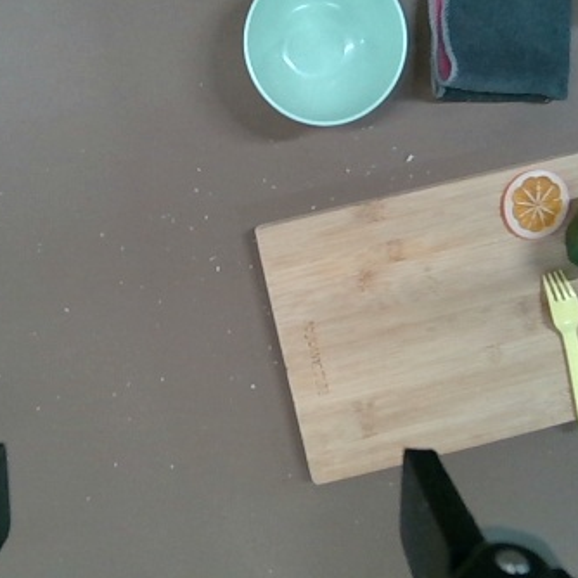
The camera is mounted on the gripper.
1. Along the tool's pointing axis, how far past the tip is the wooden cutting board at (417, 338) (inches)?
~15.7 inches
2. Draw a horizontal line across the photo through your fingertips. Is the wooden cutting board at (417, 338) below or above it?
above
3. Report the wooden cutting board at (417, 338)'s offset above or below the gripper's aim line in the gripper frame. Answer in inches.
3.5 inches down
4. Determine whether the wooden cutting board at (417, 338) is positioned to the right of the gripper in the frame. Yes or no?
yes
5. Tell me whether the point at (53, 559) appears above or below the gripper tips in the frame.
below
